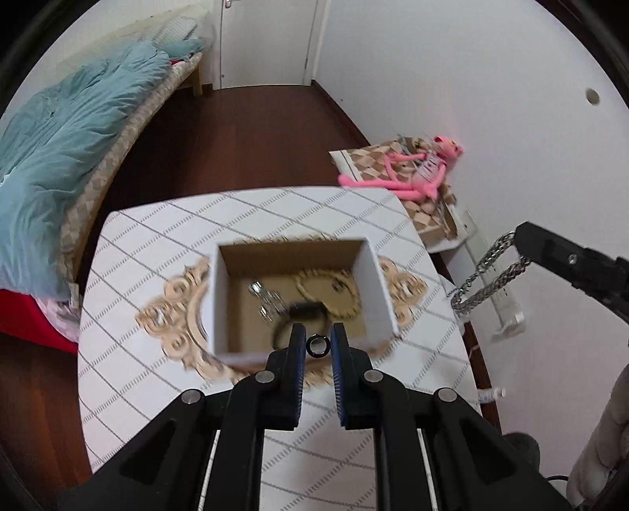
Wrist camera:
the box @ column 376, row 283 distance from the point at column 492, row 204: 0.618 m
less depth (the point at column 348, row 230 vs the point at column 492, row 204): the point at column 348, row 230
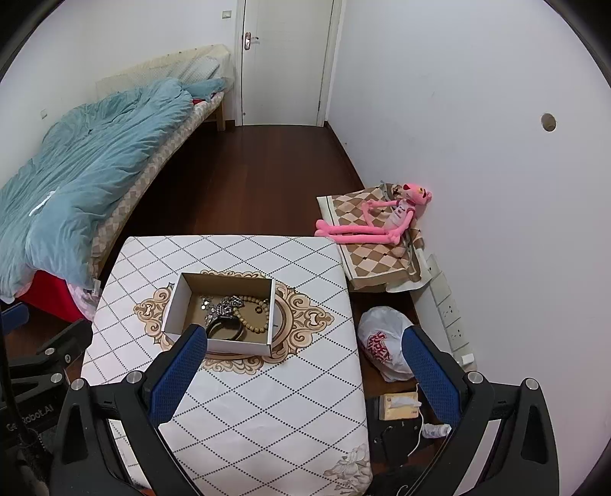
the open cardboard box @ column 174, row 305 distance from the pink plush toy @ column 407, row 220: 0.763 m
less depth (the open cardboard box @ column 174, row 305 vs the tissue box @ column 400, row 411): the open cardboard box
